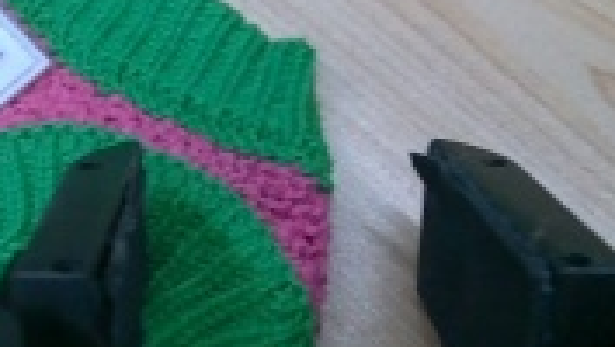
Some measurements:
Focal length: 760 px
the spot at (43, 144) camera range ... 0.10 meters
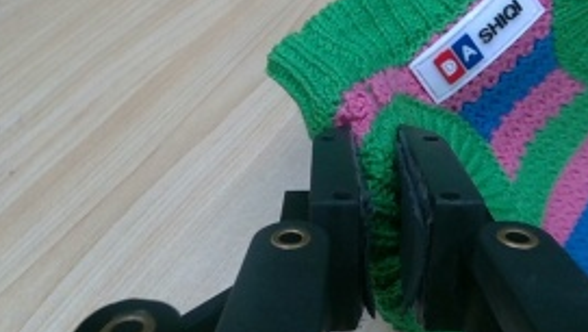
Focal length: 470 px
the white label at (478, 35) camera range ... 0.12 meters
